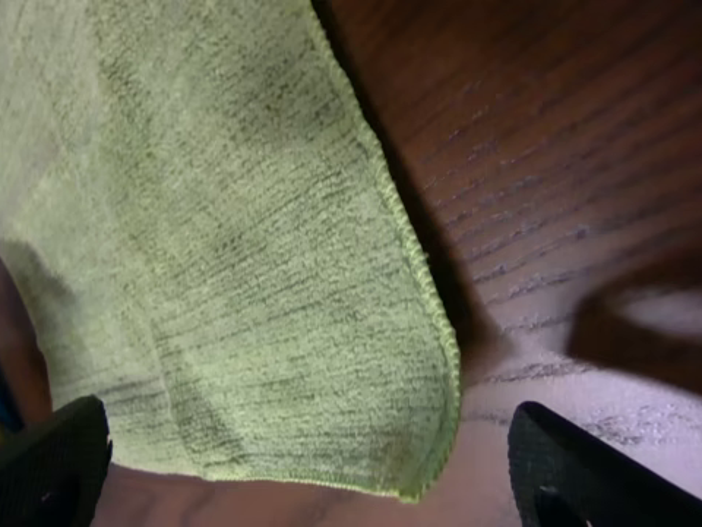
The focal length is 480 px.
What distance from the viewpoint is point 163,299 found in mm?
202

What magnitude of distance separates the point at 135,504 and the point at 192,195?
26.5cm

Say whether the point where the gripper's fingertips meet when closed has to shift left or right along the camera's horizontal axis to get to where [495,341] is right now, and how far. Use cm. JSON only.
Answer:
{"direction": "right", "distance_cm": 4.4}

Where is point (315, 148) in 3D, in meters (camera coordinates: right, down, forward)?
(-0.010, -0.032, 0.130)

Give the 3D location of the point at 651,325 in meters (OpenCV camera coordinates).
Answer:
(0.059, 0.012, 0.099)

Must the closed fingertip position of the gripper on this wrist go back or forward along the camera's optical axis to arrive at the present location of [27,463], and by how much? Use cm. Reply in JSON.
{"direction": "back", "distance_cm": 3.0}

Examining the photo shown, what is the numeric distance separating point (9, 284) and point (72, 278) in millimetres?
125

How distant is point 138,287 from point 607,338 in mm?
184

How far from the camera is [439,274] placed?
12.2 cm

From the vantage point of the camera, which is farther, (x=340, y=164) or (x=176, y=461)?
(x=176, y=461)

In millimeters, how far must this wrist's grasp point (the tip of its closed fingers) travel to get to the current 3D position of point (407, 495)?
55

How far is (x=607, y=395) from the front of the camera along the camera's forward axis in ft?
0.355

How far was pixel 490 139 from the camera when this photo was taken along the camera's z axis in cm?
10.4

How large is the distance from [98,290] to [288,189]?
0.152 m

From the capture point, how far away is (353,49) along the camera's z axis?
11.4cm

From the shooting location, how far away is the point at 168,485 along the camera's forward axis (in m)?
0.271

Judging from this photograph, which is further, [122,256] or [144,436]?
[144,436]

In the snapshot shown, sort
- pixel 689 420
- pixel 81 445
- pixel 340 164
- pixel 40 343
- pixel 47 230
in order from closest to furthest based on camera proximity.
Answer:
1. pixel 81 445
2. pixel 689 420
3. pixel 340 164
4. pixel 47 230
5. pixel 40 343

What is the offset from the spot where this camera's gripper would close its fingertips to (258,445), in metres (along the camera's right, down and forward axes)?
(-0.028, 0.039, 0.093)

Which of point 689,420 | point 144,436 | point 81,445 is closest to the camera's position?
point 81,445

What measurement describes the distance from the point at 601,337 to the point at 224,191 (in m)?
0.115

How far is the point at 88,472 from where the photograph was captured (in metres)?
0.083

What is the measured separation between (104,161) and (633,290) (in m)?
0.193

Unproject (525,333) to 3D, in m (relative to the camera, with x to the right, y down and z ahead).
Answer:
(0.040, 0.016, 0.114)

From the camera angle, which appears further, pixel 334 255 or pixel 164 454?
pixel 164 454

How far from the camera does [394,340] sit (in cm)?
13.3

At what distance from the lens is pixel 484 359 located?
12.3cm
